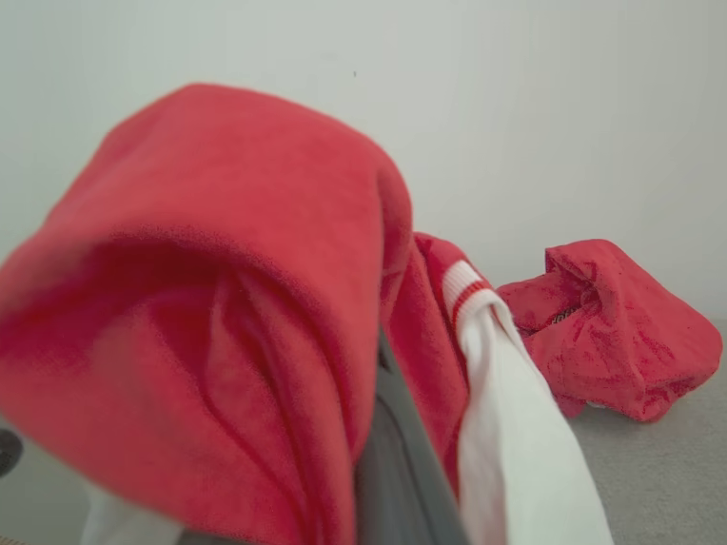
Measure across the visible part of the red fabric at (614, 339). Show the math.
True size ≈ 14.7 cm
Edge pixels: (546, 254), (669, 407)
Size in pixels = √((669 - 546)² + (407 - 254)²) = 196 px
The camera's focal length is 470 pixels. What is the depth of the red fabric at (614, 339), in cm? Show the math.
Distance from the camera = focal length · true size / size in pixels = 470 · 14.7 / 196 = 35.2 cm
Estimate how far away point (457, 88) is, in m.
0.619
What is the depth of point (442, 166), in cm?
65.9
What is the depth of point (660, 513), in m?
0.282
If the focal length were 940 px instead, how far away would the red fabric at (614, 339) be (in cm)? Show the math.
Distance from the camera = focal length · true size / size in pixels = 940 · 14.7 / 196 = 70.5 cm
